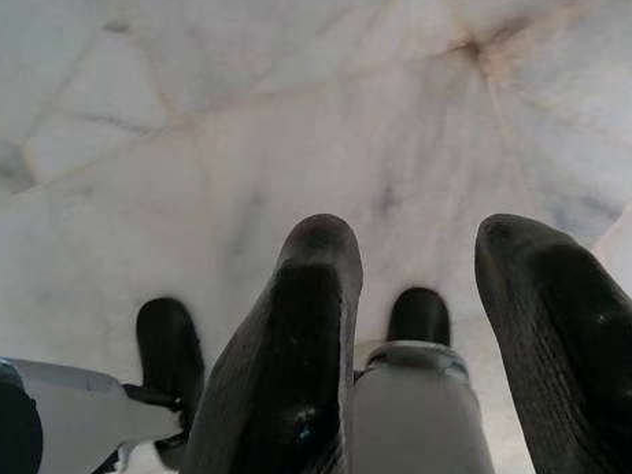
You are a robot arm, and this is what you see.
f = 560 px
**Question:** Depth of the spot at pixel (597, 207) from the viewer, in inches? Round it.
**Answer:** The depth is 25 inches.

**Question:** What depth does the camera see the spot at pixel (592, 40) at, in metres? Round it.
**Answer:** That's 0.64 metres.

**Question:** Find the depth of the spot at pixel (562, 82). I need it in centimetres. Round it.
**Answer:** The depth is 64 centimetres.

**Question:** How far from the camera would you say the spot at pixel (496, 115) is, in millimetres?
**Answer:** Looks like 656 millimetres.

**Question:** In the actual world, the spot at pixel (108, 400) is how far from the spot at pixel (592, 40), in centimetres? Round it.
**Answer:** That's roughly 65 centimetres.

